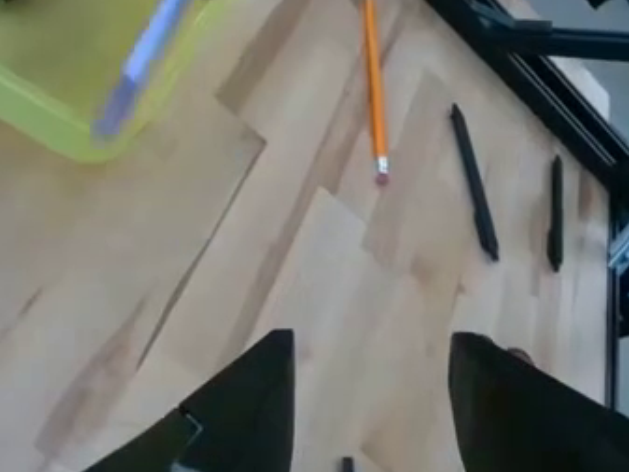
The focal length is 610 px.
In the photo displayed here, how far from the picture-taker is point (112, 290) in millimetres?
284

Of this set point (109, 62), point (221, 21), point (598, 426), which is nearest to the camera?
point (598, 426)

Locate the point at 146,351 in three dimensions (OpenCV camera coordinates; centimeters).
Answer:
(-7.9, 5.4, 28.2)

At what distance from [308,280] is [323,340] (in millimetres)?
36

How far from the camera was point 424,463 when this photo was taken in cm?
35.9

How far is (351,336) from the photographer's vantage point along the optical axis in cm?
36.2

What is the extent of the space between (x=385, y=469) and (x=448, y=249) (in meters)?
0.177

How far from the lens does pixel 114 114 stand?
0.686 feet

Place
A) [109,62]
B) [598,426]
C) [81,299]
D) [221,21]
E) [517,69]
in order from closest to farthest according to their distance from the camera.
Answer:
[598,426], [81,299], [109,62], [221,21], [517,69]

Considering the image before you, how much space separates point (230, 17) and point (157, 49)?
7.76 inches

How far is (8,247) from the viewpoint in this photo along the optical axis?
26.3 centimetres

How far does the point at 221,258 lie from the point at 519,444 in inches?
10.39

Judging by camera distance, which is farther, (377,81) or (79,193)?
(377,81)

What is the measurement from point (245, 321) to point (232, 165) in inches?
3.72

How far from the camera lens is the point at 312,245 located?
0.371 metres

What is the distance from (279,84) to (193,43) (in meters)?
0.063

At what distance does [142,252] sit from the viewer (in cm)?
30.0

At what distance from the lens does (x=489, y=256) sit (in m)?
0.480

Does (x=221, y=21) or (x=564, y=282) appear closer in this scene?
(x=221, y=21)

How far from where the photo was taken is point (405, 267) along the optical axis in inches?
16.36

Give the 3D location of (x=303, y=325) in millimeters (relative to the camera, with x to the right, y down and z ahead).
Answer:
(-6, 51, 343)

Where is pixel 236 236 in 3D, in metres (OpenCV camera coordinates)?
(-0.044, 0.000, 0.339)

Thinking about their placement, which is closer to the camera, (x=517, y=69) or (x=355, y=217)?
(x=355, y=217)
